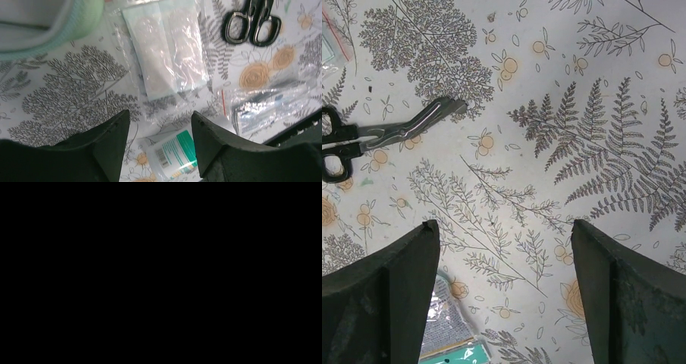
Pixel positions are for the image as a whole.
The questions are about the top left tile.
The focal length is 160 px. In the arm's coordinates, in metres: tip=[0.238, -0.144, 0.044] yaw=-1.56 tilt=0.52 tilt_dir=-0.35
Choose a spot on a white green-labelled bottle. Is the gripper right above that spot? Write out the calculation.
White green-labelled bottle: at (178, 155)
Where the gripper would land: (155, 101)
Offset right in the picture ≈ 0.019 m
Offset up in the picture ≈ -0.052 m
Picture right, in the arm's axes = (cos(yaw), sin(yaw)) = (cos(-1.56), sin(-1.56)) = (0.011, -1.000)
Picture up, in the arm's axes = (-sin(yaw), cos(yaw)) = (1.000, 0.011)
Move = offset right × picture right + offset up × picture up = 0.019 × (0.011, -1.000) + (-0.052) × (1.000, 0.011) = (-0.052, -0.020) m
Goal = tip + move = (0.238, -0.144) + (-0.052, -0.020) = (0.186, -0.164) m
Length of the move = √((-0.052)² + (-0.020)²) = 0.056 m
Lined up (within 0.02 m)? 0.056 ≥ 0.02, so no
